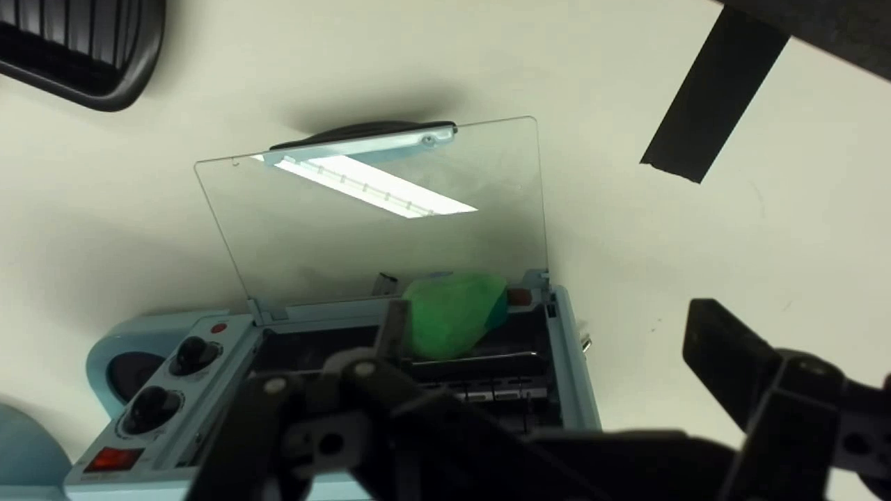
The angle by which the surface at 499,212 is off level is 0°.
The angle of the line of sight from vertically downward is 29°.
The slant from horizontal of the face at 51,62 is 61°.
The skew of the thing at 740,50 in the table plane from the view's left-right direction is 72°.
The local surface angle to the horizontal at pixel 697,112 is 1°.
